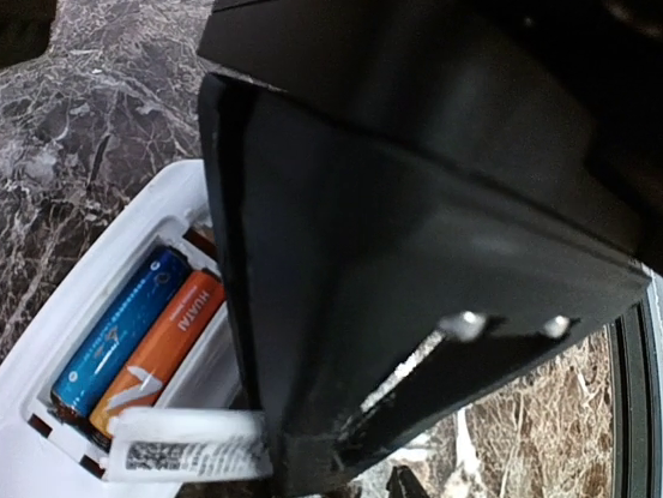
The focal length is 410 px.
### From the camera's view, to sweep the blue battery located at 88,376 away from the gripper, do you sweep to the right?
no

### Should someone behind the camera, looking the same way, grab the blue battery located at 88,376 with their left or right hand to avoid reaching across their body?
left

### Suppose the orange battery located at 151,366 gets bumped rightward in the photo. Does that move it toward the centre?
yes

